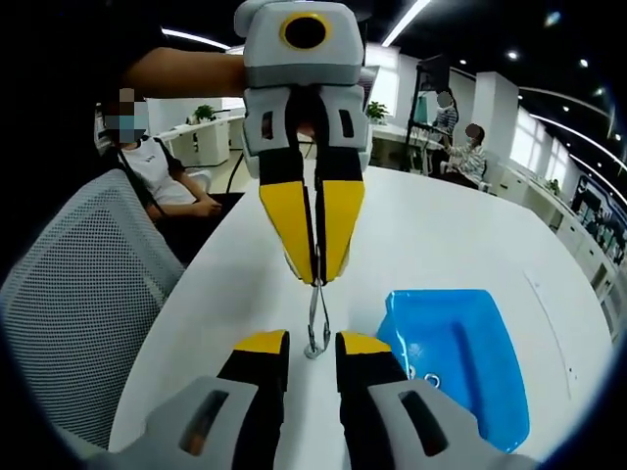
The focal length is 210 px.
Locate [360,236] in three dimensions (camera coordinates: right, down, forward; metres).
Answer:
(0.067, -0.004, 0.306)

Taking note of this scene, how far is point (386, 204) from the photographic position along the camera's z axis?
1.327 feet

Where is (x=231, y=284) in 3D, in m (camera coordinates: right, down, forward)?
(-0.095, 0.052, 0.217)

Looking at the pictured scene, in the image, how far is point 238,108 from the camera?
11.851ft

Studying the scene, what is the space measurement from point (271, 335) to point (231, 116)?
456.0cm

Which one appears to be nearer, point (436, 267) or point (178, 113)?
point (436, 267)

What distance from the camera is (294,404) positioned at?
0.122 metres

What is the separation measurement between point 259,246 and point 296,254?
19.6cm

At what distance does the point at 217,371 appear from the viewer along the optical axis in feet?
0.443

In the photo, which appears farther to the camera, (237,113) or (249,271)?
(237,113)

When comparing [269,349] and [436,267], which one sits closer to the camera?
[269,349]

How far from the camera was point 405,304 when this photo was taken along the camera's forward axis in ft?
0.515

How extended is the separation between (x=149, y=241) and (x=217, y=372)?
0.166 m

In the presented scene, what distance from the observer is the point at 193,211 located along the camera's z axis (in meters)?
0.647

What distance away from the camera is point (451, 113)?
1375 mm

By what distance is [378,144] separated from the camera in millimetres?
2594

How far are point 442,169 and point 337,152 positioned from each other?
2.325 metres
